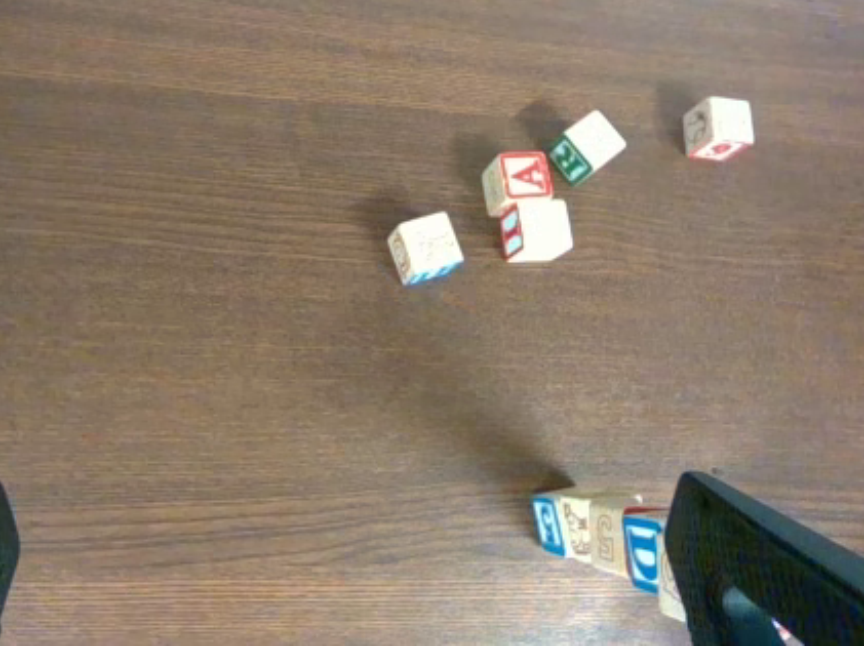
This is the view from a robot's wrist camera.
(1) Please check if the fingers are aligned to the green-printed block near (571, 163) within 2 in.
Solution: Nope
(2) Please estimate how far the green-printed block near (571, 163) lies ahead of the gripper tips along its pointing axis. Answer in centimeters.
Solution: Approximately 34.1 cm
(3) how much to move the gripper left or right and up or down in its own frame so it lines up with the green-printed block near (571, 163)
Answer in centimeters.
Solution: Right by 14.2 cm, then down by 4.8 cm
